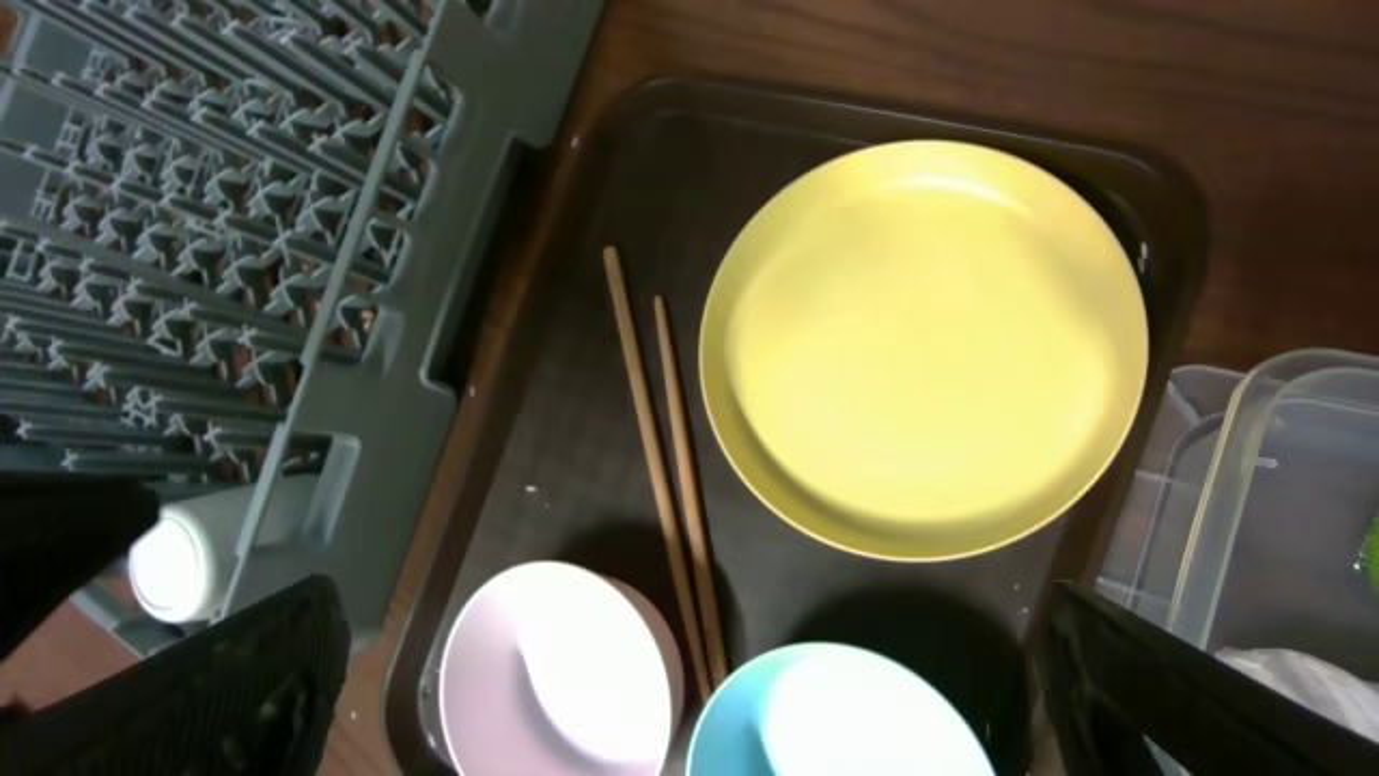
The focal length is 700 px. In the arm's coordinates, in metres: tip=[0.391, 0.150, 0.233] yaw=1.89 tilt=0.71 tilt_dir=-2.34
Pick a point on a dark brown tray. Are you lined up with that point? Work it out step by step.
Dark brown tray: pixel (701, 147)
Where the gripper would land, going straight down: (877, 557)
Offset right in the image ≈ -0.086 m
Offset up in the image ≈ 0.213 m
Image right, in the arm's axes = (cos(yaw), sin(yaw)) = (cos(1.89), sin(1.89)) = (-0.314, 0.949)
Image up, in the arm's axes = (-sin(yaw), cos(yaw)) = (-0.949, -0.314)
Move = offset right × image right + offset up × image up = -0.086 × (-0.314, 0.949) + 0.213 × (-0.949, -0.314) = (-0.175, -0.148) m
Target = tip + move = (0.391, 0.150) + (-0.175, -0.148) = (0.216, 0.002) m
Distance to move = √((-0.175)² + (-0.148)²) = 0.229 m
Lined up (within 0.02 m)? 0.229 ≥ 0.02, so no
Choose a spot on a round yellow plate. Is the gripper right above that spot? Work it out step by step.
Round yellow plate: pixel (927, 333)
Where the gripper would land, going straight down: (877, 557)
Offset right in the image ≈ 0.024 m
Offset up in the image ≈ 0.099 m
Image right, in the arm's axes = (cos(yaw), sin(yaw)) = (cos(1.89), sin(1.89)) = (-0.314, 0.949)
Image up, in the arm's axes = (-sin(yaw), cos(yaw)) = (-0.949, -0.314)
Move = offset right × image right + offset up × image up = 0.024 × (-0.314, 0.949) + 0.099 × (-0.949, -0.314) = (-0.101, -0.008) m
Target = tip + move = (0.391, 0.150) + (-0.101, -0.008) = (0.290, 0.142) m
Distance to move = √((-0.101)² + (-0.008)²) = 0.101 m
Lined up (within 0.02 m)? 0.101 ≥ 0.02, so no
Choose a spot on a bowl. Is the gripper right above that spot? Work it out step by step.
Bowl: pixel (563, 671)
Where the gripper would land, going straight down: (877, 557)
Offset right in the image ≈ -0.158 m
Offset up in the image ≈ -0.061 m
Image right, in the arm's axes = (cos(yaw), sin(yaw)) = (cos(1.89), sin(1.89)) = (-0.314, 0.949)
Image up, in the arm's axes = (-sin(yaw), cos(yaw)) = (-0.949, -0.314)
Move = offset right × image right + offset up × image up = -0.158 × (-0.314, 0.949) + (-0.061) × (-0.949, -0.314) = (0.108, -0.131) m
Target = tip + move = (0.391, 0.150) + (0.108, -0.131) = (0.499, 0.019) m
Distance to move = √(0.108² + (-0.131)²) = 0.170 m
Lined up (within 0.02 m)? 0.170 ≥ 0.02, so no
